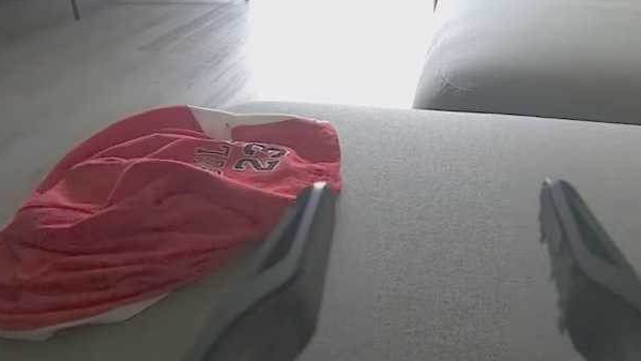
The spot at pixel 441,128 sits 0.475 meters from the camera.
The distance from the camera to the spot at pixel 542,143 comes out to 0.437 meters.
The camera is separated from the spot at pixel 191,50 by 1.786 meters.
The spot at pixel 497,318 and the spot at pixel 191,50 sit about 1.667 meters from each other.
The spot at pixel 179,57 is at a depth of 1.733 meters.
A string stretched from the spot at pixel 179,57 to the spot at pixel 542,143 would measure 1.485 meters.
